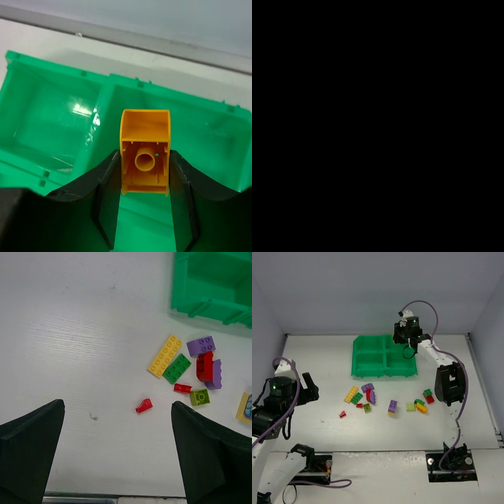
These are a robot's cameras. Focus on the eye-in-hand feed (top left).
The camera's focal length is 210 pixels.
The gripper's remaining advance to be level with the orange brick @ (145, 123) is 15 mm.
